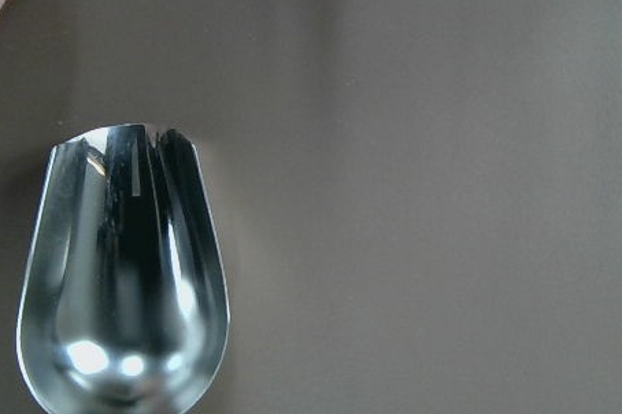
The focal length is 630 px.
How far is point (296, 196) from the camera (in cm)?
33.8
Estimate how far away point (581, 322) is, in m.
0.350
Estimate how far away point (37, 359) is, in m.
0.296
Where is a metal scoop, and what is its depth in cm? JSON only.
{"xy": [123, 307], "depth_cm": 30.9}
